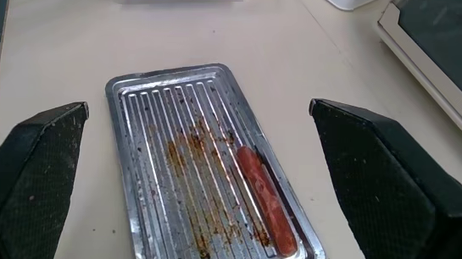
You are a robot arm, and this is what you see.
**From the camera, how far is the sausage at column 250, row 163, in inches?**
11.1

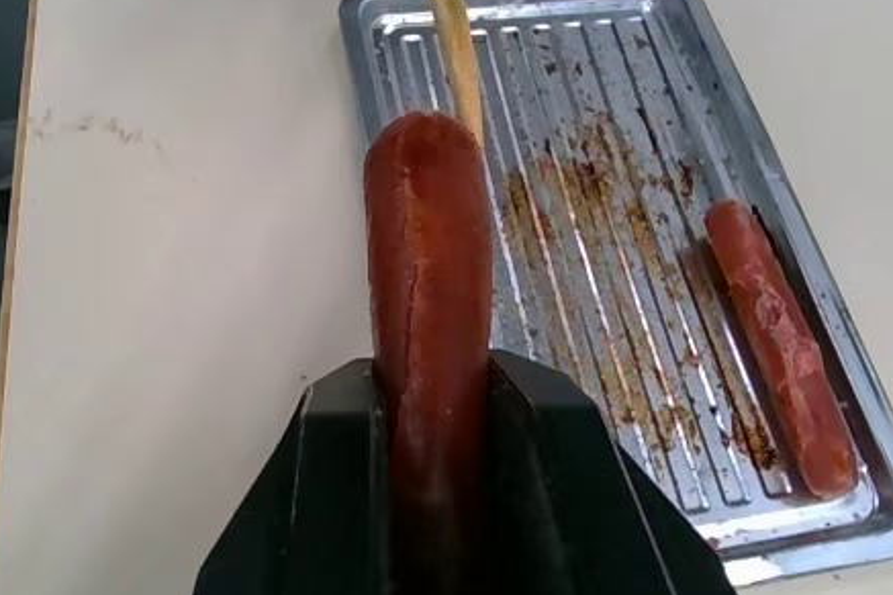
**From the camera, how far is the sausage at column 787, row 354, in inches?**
8.9

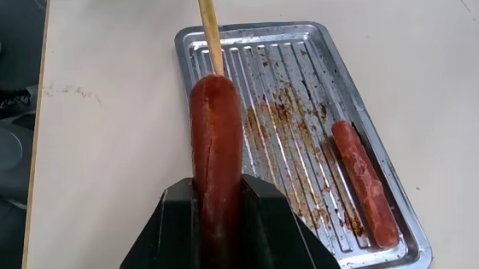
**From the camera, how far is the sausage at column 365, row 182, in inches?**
8.7

